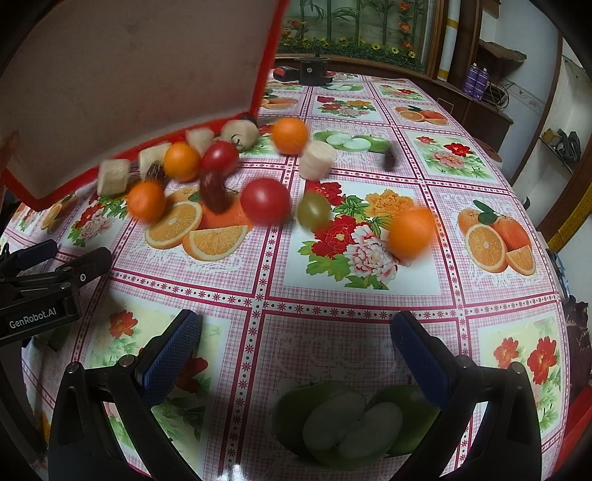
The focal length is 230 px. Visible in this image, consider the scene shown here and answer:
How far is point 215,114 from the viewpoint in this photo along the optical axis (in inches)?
8.28

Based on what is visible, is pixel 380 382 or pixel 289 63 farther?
pixel 289 63

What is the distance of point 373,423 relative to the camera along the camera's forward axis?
0.08 meters

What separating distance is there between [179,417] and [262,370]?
5.3cm

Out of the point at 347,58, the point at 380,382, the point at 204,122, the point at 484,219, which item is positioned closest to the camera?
the point at 380,382

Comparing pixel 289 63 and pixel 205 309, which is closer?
pixel 205 309

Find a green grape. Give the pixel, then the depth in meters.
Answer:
(314, 209), 0.134 meters

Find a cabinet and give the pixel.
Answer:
[481,100]

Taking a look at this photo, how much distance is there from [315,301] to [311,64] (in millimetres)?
432

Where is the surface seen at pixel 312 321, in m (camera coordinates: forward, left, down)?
(0.113, -0.010, 0.039)

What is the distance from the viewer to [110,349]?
9.5 cm

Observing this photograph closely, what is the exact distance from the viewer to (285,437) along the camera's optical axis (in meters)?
0.08

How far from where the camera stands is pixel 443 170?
0.19m

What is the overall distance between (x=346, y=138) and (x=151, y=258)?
22.0 cm

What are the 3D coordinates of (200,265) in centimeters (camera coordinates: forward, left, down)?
(13.3, 5.8, 1.1)

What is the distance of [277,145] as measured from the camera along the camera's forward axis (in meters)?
0.19

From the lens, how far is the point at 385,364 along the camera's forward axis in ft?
0.32

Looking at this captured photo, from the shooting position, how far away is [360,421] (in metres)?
0.08

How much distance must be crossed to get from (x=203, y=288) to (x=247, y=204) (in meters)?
0.06

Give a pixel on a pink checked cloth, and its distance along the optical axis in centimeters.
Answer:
(333, 296), 12.1 centimeters
